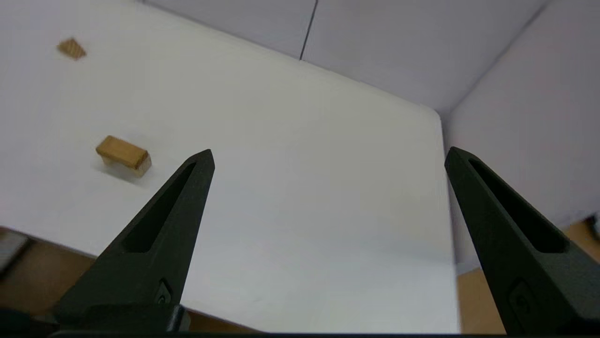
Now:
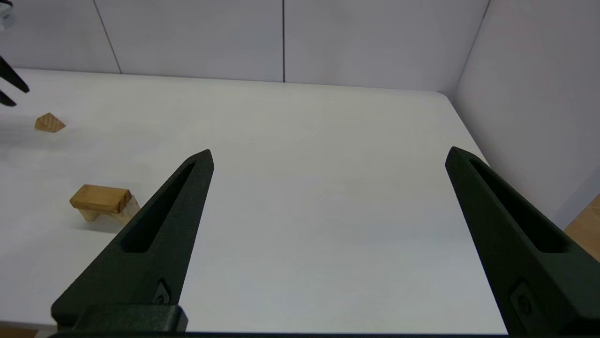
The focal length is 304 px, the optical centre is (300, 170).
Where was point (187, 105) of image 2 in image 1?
[204, 61]
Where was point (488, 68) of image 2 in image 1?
[482, 107]
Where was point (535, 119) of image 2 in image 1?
hidden
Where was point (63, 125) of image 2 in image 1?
[84, 53]
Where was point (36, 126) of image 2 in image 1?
[59, 49]
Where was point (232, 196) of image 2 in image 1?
[230, 172]
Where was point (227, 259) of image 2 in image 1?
[216, 228]
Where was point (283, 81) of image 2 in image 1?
[300, 59]
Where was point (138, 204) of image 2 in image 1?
[150, 160]
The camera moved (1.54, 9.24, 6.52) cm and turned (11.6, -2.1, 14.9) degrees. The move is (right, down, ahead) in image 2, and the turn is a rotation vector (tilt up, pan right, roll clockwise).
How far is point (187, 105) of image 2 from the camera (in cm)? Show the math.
In image 1: (204, 61)
Lens distortion: small
Without the rotation = (204, 61) rotated by (-11.6, 2.1, -14.9) degrees = (204, 152)
Shift in y = 152 − 105 = 47 px
Pixels from centre = 152 − 170 = -18 px
Depth = (focal length × move down − pixels from centre × move ahead) / shift = (304 × 9.24 − (-18) × 6.52) / 47 = (2808.96 − (-117.36)) / 47 = 2926.32 / 47 = 62.3 cm
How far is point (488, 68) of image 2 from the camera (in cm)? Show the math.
In image 1: (482, 107)
Lens distortion: small
Without the rotation = (482, 107) rotated by (-11.6, 2.1, -14.9) degrees = (476, 123)
Shift in y = 123 − 68 = 55 px
Pixels from centre = 123 − 170 = -47 px
Depth = (focal length × move down − pixels from centre × move ahead) / shift = (304 × 9.24 − (-47) × 6.52) / 55 = (2808.96 − (-306.44)) / 55 = 3115.4 / 55 = 56.6 cm
